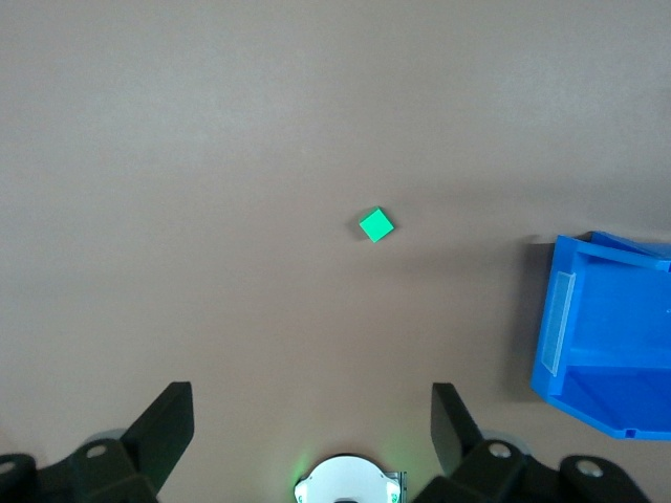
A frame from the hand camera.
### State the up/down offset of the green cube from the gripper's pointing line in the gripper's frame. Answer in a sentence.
The green cube is 7.0 cm up.

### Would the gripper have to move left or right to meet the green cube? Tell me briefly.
Right, no doubt.

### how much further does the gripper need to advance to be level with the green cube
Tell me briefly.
40.8 cm along the approach axis.

